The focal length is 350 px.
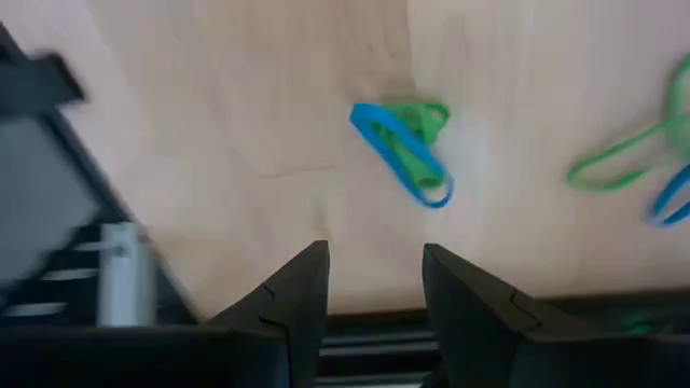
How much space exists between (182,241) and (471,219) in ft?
0.60

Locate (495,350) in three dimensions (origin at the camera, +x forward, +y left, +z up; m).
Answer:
(0.067, -0.029, -0.030)

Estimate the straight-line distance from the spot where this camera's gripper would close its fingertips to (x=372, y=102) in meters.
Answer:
0.09

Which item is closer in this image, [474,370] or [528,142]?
[474,370]

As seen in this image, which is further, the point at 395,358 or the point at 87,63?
the point at 395,358

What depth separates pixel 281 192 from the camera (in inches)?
8.02

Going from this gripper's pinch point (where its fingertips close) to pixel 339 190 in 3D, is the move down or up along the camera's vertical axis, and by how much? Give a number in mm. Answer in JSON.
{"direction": "up", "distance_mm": 22}

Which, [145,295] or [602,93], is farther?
[145,295]

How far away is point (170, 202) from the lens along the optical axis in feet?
0.70

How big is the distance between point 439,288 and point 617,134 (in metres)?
0.15

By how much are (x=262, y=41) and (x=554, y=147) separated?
6.06 inches

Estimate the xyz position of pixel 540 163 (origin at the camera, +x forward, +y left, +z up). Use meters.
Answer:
(0.184, -0.103, 0.018)

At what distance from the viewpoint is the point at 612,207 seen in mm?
196

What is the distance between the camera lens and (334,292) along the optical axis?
0.25m

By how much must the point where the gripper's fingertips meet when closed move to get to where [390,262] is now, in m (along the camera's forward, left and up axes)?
(0.120, -0.018, -0.025)

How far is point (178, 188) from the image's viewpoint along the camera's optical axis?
0.678 ft

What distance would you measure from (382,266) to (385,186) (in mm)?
62

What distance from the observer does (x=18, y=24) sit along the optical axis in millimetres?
161

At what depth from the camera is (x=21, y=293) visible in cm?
31.8

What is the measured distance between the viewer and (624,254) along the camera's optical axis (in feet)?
0.70

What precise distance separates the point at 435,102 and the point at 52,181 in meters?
0.23

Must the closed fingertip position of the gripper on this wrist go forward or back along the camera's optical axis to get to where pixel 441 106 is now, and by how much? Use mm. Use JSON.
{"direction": "forward", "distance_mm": 60}

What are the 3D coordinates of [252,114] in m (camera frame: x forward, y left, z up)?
(0.179, 0.048, 0.042)

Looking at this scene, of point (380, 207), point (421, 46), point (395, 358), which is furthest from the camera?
point (395, 358)

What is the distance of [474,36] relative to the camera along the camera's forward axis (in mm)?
153

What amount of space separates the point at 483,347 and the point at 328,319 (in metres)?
0.20

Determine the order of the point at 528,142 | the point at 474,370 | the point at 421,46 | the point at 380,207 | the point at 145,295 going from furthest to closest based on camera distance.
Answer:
the point at 145,295 → the point at 380,207 → the point at 528,142 → the point at 421,46 → the point at 474,370
